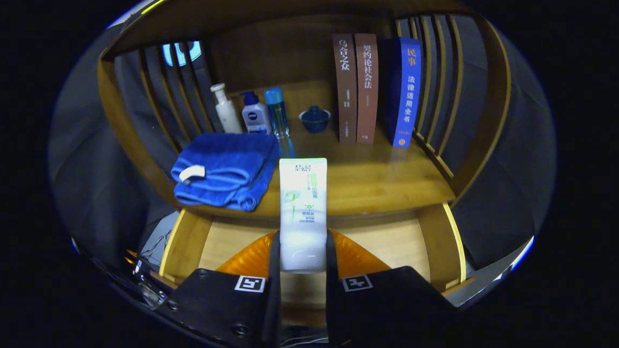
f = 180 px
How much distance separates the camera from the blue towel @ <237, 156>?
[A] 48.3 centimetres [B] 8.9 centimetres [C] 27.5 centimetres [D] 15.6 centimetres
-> [C] 27.5 centimetres
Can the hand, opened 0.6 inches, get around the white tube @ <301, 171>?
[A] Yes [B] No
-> [B] No
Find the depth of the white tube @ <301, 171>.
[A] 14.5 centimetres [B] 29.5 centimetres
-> [A] 14.5 centimetres
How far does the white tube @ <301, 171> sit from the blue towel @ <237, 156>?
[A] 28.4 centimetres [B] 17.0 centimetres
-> [B] 17.0 centimetres
